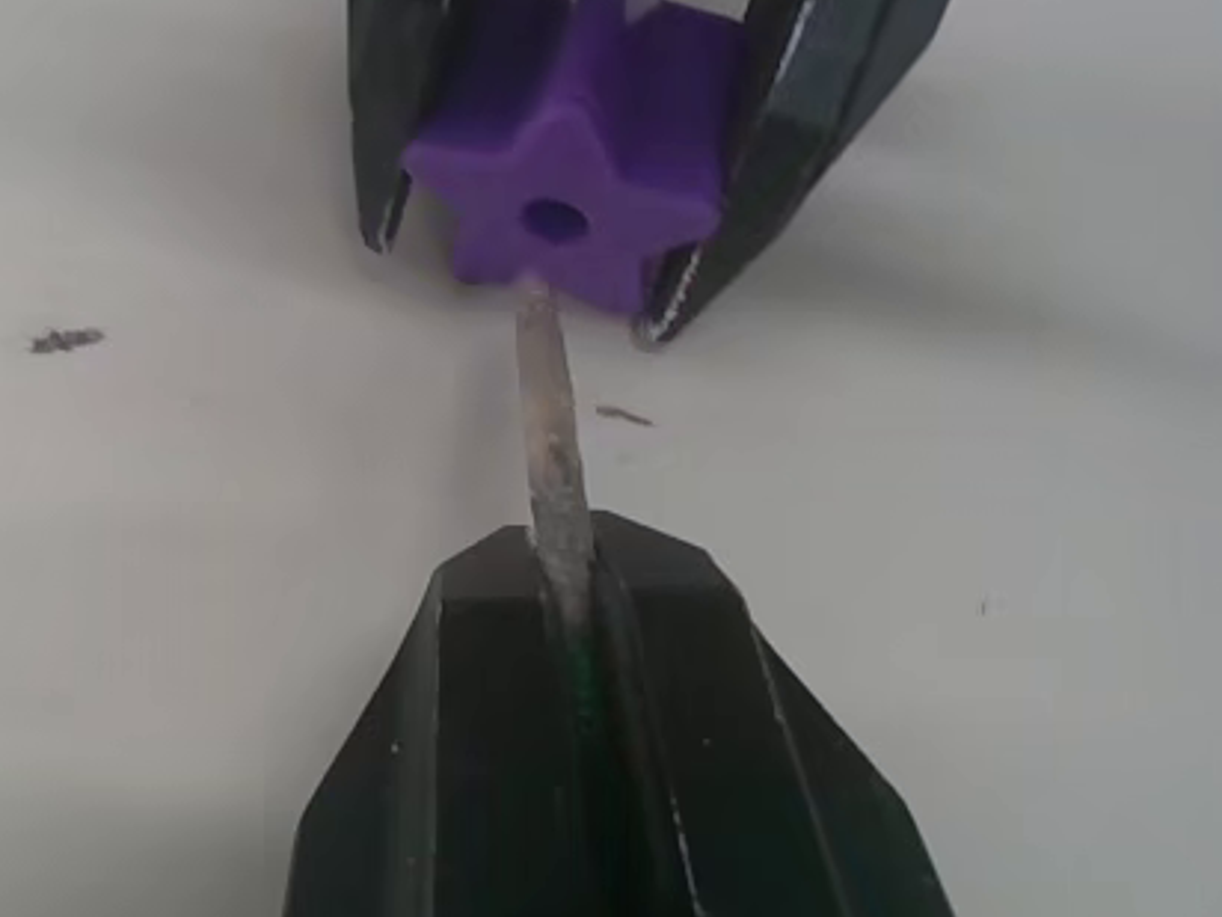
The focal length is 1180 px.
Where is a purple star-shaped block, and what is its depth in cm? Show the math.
Position in the image: (570, 191)
Edge pixels: (457, 59), (722, 185)
Span in the image = sqrt((722 - 457)^2 + (185 - 59)^2) = 293 px
Real span ≈ 3.0 cm
Depth = focal length * real span / span in the image = 1180 * 3.0 / 293 = 12.1 cm
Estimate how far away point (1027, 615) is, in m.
0.119
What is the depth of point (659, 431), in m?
0.126
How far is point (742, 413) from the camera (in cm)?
12.8
